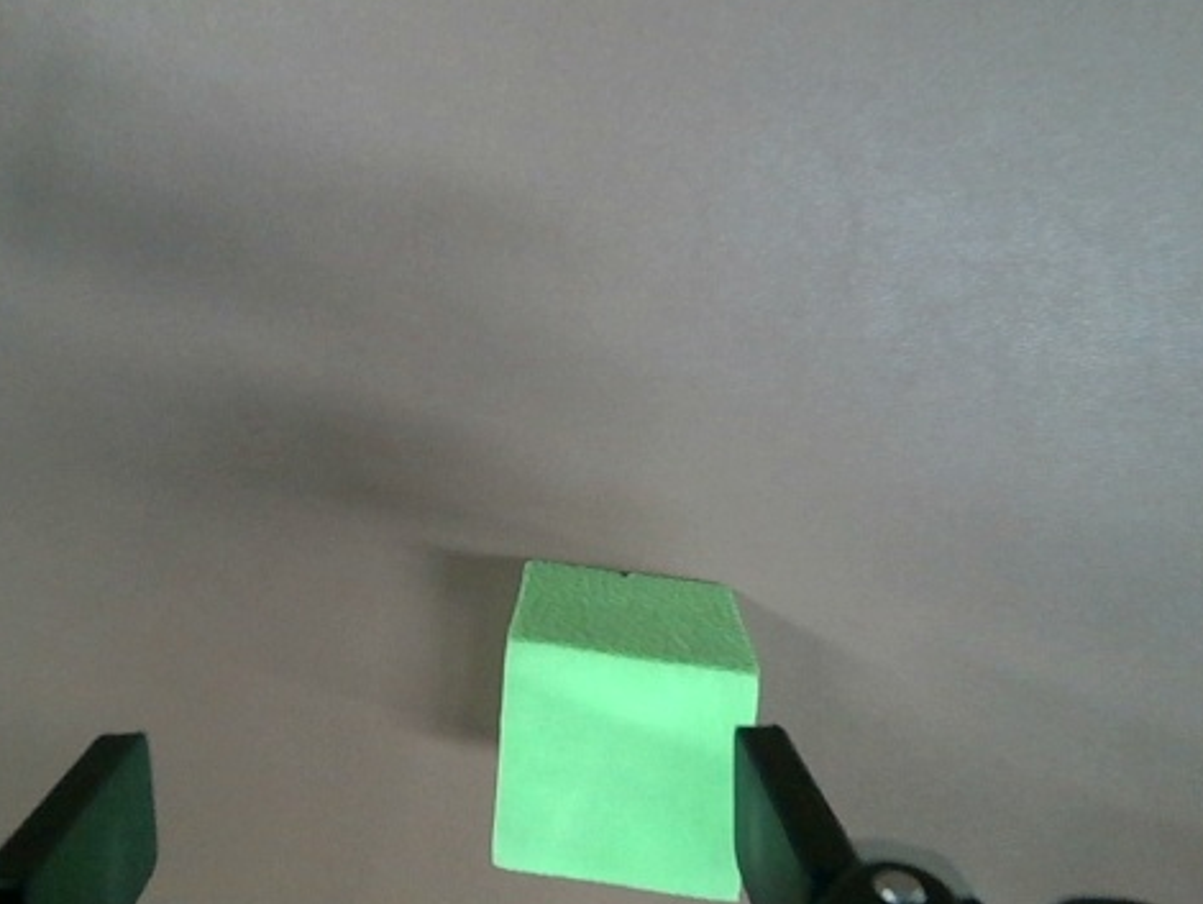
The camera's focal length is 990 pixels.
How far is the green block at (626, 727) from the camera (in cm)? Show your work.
Real span: about 7.9 cm
Edge pixels: (611, 883), (641, 575)
Span in the image = sqrt((641 - 611)^2 + (883 - 575)^2) = 309 px
Depth = focal length * real span / span in the image = 990 * 7.9 / 309 = 25.3 cm
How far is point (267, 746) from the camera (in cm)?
30.6
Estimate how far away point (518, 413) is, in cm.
28.4
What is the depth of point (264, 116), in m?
0.278
